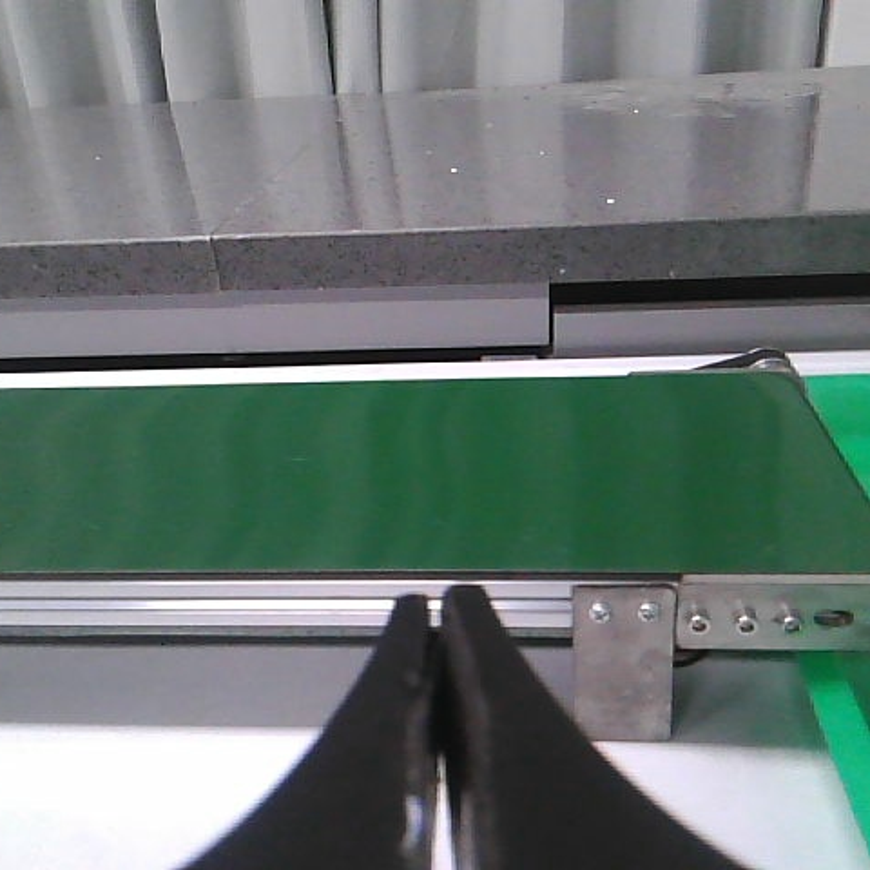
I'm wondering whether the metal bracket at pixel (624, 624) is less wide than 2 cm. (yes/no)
no

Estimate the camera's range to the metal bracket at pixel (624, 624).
30.1 cm

